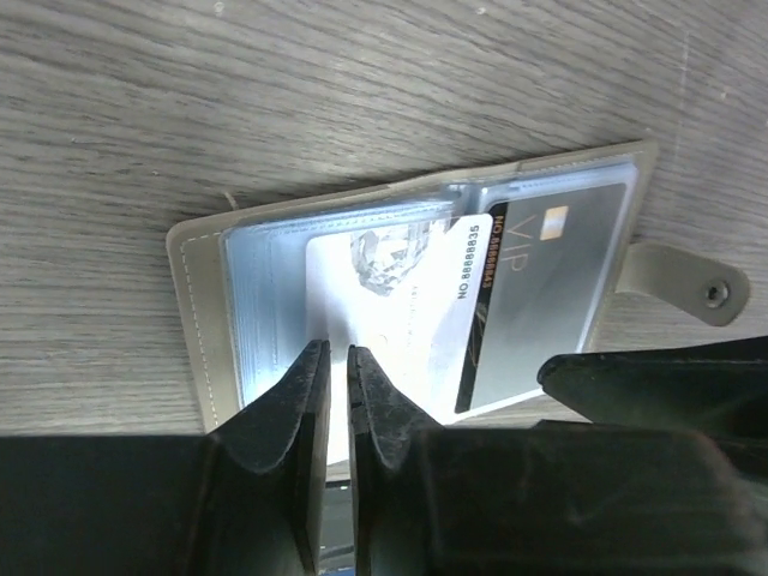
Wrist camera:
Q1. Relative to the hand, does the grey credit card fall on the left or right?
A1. Right

